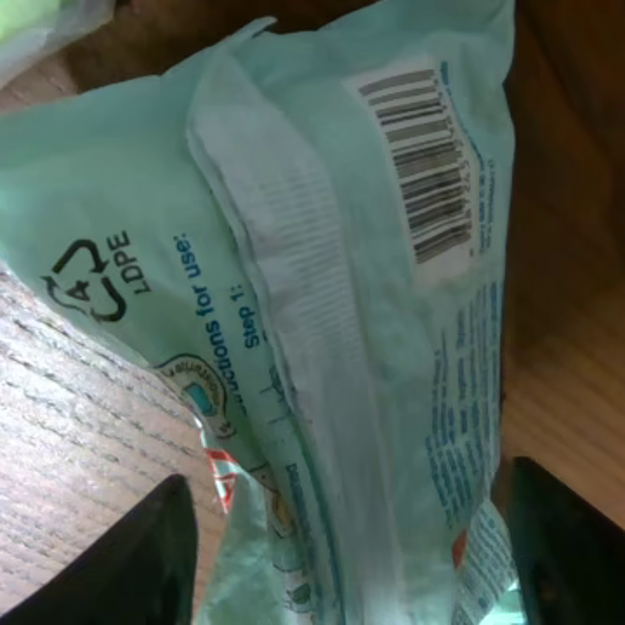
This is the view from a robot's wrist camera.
**Question:** To widen the gap between the teal packet at (245, 207) and the barcode, which way in the picture should the teal packet at (245, 207) be slid, right or left?
**Answer:** Left.

**Question:** If the teal packet at (245, 207) rolls and bumps the barcode, does the barcode get pushed left or right as the camera sees it?
**Answer:** Right.

